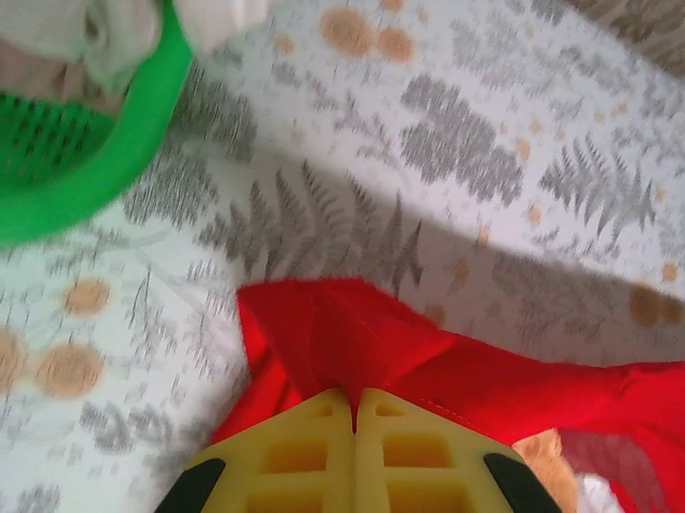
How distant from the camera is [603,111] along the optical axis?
1.346 ft

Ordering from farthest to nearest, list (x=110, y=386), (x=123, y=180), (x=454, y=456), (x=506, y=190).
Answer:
(x=506, y=190) → (x=110, y=386) → (x=123, y=180) → (x=454, y=456)

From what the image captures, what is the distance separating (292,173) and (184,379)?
0.473 feet

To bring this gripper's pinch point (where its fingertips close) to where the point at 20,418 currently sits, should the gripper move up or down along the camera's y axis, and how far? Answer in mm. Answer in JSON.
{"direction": "down", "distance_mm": 46}

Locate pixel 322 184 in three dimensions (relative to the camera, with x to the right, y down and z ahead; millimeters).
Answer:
(-16, -50, 286)

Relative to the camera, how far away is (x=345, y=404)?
0.082 m

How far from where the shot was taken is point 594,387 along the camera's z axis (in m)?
0.282

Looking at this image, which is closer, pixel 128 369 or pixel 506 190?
pixel 128 369

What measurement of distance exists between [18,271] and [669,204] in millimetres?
556

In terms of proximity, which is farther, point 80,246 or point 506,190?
point 506,190

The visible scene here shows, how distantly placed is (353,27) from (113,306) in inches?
10.07

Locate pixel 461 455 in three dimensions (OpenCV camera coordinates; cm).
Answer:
(1.8, 3.0, 6.3)

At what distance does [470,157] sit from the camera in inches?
13.30

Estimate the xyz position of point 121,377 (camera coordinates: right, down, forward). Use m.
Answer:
(-0.122, 0.066, 0.225)

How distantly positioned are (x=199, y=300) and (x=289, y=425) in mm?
188

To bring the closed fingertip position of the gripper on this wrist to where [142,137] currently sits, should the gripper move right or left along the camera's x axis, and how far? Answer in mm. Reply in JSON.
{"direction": "left", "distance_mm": 78}

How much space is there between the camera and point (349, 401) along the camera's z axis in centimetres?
8.4

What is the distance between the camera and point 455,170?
0.330 meters

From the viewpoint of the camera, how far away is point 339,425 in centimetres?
7.4

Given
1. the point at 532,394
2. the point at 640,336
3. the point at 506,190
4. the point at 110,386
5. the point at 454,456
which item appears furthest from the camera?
the point at 640,336

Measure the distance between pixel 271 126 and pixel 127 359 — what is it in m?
0.167

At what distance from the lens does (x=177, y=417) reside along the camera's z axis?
9.16 inches

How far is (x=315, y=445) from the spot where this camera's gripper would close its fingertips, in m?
0.024

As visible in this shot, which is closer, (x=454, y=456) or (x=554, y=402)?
(x=454, y=456)

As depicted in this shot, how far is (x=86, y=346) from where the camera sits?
0.221 meters

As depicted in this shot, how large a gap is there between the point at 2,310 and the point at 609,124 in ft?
1.666

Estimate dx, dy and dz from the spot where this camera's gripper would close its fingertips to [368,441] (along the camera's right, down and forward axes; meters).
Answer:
(0.002, -0.004, -0.026)
